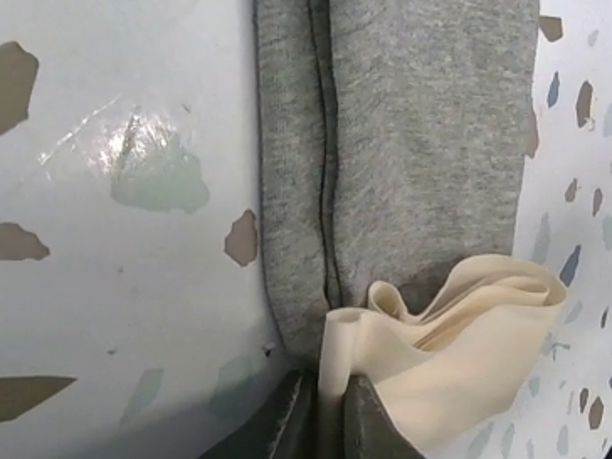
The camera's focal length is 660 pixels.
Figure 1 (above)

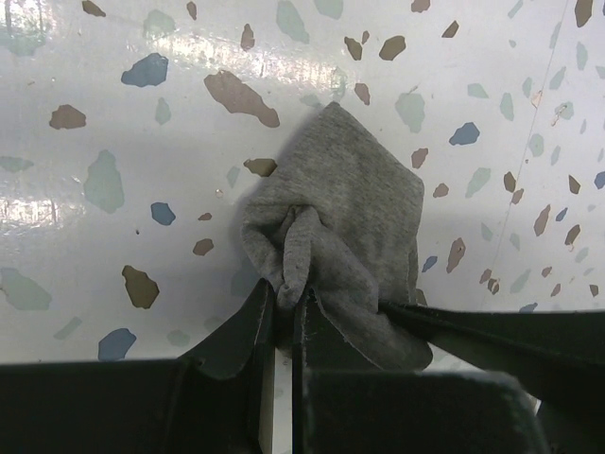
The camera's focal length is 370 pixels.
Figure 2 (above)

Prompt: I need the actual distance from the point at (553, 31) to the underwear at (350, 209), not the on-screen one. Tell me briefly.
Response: Estimated: 14.7 centimetres.

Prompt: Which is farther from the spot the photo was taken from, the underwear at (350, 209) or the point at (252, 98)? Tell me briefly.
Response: The underwear at (350, 209) is further away.

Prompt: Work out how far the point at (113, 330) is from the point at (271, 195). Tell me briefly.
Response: Around 8.1 centimetres, point to point.

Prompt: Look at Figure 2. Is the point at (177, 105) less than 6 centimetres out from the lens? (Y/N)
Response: N

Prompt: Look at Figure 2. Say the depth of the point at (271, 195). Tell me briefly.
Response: It's roughly 14.6 centimetres from the lens.

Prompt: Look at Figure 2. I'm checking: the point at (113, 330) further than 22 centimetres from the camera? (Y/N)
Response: N

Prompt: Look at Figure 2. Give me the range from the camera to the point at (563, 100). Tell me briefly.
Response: About 20.8 centimetres from the camera.

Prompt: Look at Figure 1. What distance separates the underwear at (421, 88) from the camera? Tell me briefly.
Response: I'd estimate 14.8 centimetres.

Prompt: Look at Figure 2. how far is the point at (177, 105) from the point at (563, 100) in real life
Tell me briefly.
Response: Just about 21.0 centimetres.

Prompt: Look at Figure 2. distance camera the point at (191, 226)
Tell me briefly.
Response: I'd estimate 14.3 centimetres.

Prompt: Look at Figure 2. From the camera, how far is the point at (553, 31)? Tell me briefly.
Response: Around 18.9 centimetres.

